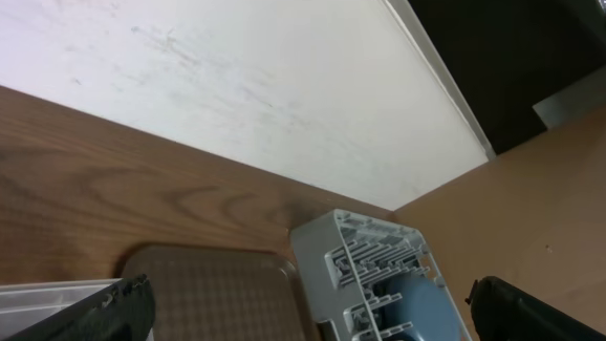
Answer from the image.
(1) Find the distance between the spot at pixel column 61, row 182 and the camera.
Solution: I'd estimate 0.366 m.
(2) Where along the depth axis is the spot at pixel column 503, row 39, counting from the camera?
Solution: I'd say 0.676 m.
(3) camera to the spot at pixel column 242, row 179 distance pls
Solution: Roughly 0.619 m.
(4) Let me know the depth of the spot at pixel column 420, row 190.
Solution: The spot at pixel column 420, row 190 sits about 1.104 m away.
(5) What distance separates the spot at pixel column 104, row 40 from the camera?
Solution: About 0.364 m from the camera.
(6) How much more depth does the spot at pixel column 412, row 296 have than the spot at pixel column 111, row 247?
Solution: Looks like 0.314 m.
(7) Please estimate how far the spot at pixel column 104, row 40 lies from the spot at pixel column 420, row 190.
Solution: About 0.972 m apart.
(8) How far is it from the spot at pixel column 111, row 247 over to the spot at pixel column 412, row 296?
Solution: It comes to 0.561 m.
